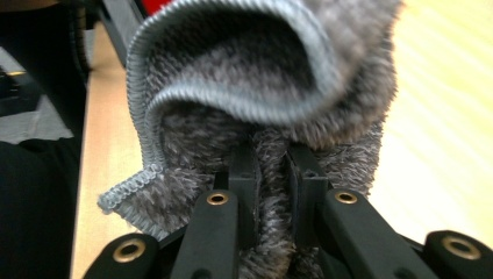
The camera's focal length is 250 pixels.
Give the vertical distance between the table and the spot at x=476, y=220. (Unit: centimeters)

About 0.0 centimeters

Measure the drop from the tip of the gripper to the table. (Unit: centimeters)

About 8.1 centimeters

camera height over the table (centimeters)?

About 17.5 centimeters

